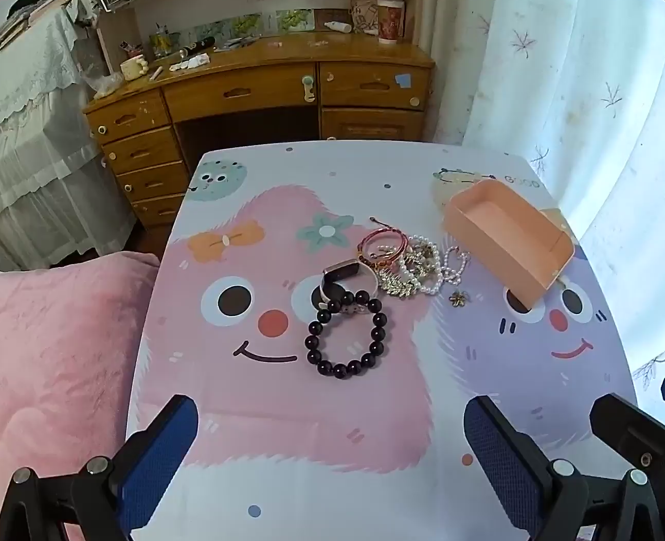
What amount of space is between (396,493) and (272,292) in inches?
10.20

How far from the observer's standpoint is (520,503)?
0.055m

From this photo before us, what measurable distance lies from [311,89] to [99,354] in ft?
2.919

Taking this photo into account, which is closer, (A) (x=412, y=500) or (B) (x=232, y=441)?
(A) (x=412, y=500)

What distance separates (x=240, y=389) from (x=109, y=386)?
14.29 inches

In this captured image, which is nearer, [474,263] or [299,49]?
[474,263]

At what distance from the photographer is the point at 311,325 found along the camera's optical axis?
12.80 inches

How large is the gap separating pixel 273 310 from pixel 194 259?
14.4 cm

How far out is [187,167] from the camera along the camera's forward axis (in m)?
1.053

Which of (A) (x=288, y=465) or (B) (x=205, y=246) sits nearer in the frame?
(A) (x=288, y=465)

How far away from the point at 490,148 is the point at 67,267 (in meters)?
1.041

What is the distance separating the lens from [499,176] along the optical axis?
0.520 m

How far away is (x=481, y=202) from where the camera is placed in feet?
1.518

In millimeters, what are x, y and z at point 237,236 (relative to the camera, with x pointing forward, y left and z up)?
(424, 131, 49)

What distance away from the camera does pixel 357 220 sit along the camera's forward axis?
439 mm

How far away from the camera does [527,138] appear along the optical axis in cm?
54.9

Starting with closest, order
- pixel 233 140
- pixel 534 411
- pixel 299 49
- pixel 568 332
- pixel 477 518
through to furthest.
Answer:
pixel 477 518 < pixel 534 411 < pixel 568 332 < pixel 299 49 < pixel 233 140

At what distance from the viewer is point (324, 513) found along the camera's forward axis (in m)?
0.226

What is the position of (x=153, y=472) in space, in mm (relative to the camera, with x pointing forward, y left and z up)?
(63, 50, -54)

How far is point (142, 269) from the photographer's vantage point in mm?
610

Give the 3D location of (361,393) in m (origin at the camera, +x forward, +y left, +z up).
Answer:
(0.298, -0.030, -0.121)

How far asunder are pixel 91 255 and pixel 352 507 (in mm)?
1533

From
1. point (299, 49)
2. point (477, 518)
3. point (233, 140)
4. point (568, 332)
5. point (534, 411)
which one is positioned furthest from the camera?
point (233, 140)
